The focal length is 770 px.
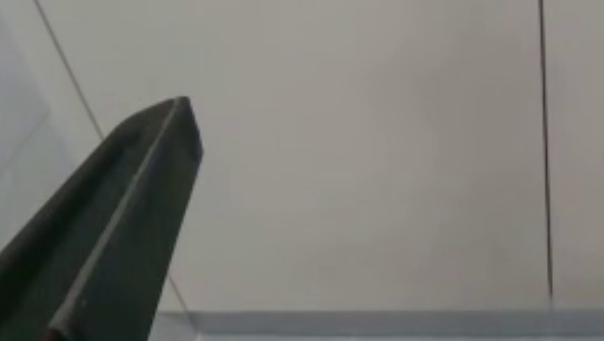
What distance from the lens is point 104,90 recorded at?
2.298 ft

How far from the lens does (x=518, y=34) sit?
58.0cm

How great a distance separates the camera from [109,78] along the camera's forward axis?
69.0 centimetres

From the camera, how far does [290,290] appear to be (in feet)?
2.736

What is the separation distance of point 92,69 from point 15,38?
6.6 cm

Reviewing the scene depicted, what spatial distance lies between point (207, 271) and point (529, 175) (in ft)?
1.187

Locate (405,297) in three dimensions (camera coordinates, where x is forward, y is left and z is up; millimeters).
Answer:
(811, -112, -136)

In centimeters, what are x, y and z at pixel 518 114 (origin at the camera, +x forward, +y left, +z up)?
(63.0, -18.5, 4.8)

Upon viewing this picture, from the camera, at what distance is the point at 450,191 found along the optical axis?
2.306ft

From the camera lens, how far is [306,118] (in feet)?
2.220

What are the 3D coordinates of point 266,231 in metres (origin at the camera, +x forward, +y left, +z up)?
(0.780, 0.033, -0.061)

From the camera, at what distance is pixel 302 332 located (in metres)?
0.963

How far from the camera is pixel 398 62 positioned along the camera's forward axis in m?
0.620

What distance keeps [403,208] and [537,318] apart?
0.252 metres

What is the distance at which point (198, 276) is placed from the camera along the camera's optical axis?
2.772 feet
